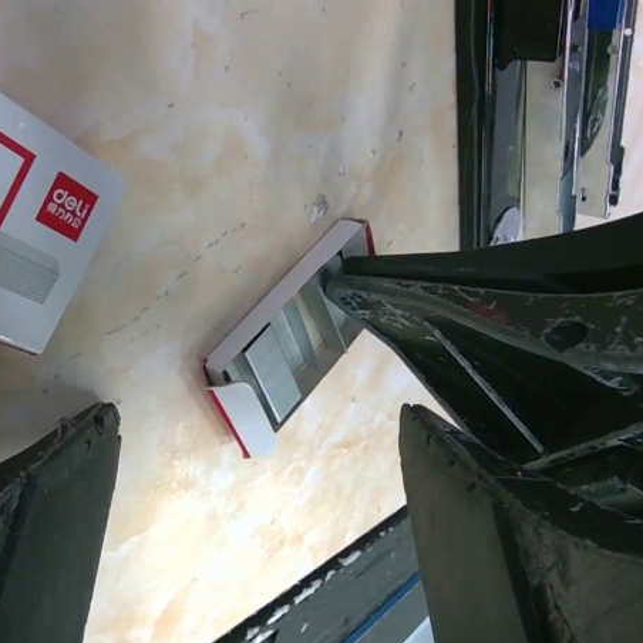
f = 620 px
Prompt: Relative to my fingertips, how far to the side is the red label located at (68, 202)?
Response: 3.5 centimeters to the left.

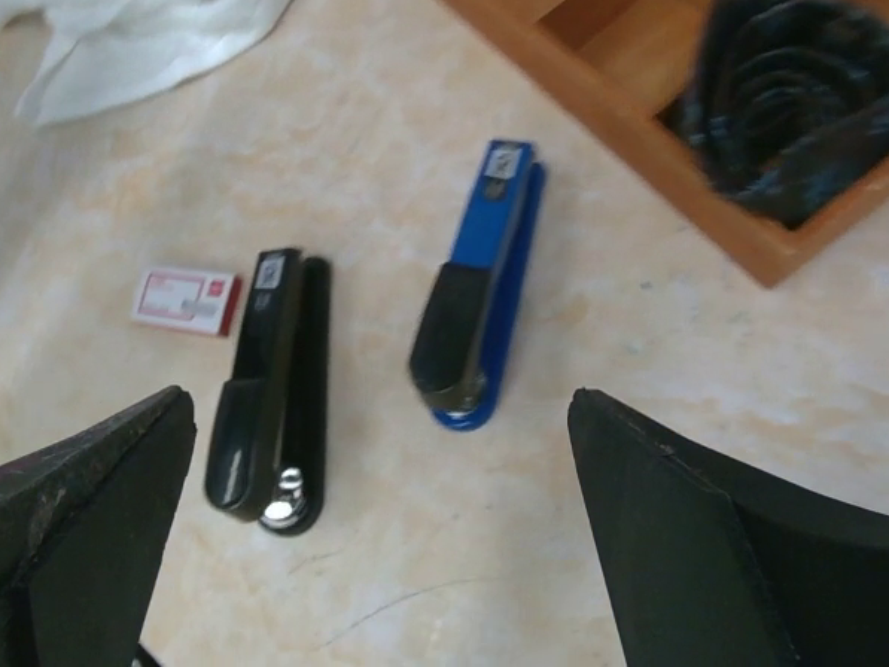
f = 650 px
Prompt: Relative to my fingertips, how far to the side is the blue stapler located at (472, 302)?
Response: 3.7 centimeters to the right.

